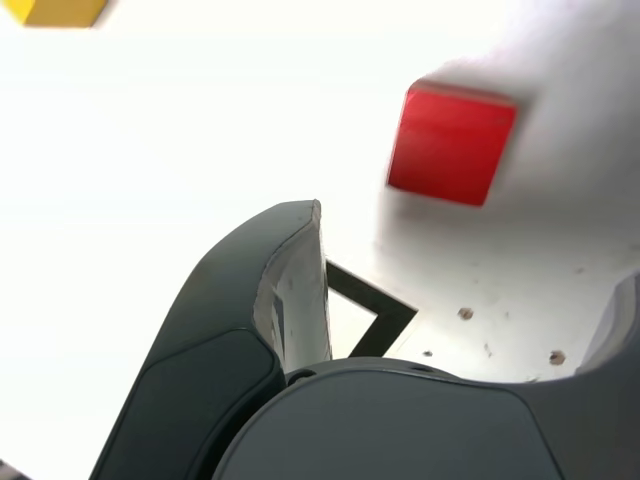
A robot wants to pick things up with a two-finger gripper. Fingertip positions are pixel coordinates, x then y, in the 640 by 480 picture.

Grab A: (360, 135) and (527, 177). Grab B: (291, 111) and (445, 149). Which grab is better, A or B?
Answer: A

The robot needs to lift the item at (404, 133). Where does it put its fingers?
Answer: [[379, 121], [519, 150]]

